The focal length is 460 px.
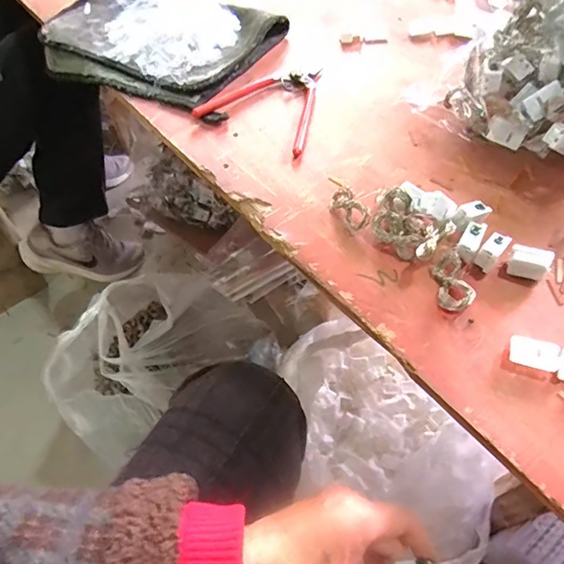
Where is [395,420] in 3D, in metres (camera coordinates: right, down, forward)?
(0.180, 0.219, 0.725)

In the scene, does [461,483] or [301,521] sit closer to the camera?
[301,521]

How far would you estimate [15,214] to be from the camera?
1.17 m

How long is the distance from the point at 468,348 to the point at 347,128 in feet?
0.83

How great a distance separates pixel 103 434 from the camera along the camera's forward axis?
659 millimetres

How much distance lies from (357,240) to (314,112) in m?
0.17

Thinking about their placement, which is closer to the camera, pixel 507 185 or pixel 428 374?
pixel 428 374

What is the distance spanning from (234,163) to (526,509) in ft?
1.74

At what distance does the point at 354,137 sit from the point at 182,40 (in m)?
0.25

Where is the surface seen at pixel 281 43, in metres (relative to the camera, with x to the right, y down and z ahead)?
(-0.001, -0.289, 0.552)

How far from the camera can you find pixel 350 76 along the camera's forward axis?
0.51 m

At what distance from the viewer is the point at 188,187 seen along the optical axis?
79.9 cm

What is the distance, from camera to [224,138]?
450mm

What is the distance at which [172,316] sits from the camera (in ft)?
2.38

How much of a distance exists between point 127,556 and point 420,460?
1.599ft

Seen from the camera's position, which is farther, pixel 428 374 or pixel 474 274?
pixel 474 274

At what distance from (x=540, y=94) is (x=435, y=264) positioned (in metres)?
0.16

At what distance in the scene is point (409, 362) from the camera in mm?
302

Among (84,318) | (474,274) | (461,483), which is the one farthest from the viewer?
(461,483)

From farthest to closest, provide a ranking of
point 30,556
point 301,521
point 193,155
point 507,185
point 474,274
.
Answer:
point 193,155, point 507,185, point 474,274, point 301,521, point 30,556

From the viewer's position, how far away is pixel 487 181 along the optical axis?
395 millimetres

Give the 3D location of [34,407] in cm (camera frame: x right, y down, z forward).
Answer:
(-54.5, 27.6, 100.5)

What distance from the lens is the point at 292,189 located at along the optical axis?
1.322 feet
